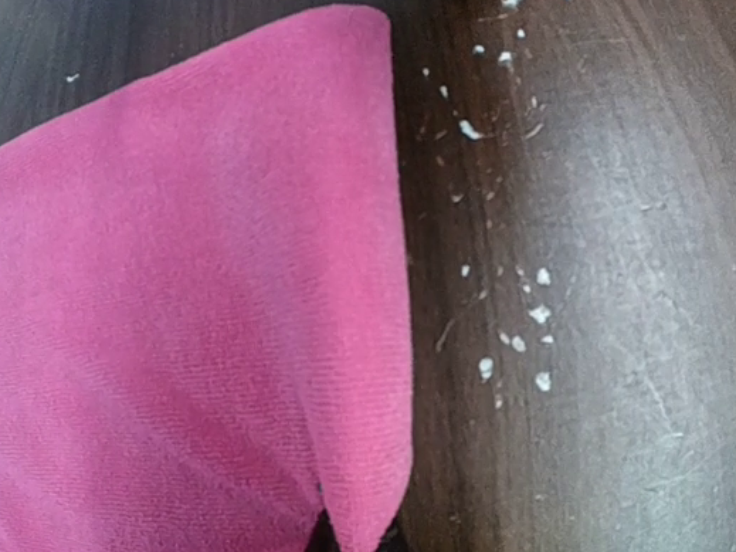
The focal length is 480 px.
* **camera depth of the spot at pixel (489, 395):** 0.100 metres.
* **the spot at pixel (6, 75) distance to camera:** 0.163 metres.
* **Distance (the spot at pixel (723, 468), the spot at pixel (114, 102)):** 0.191 metres.
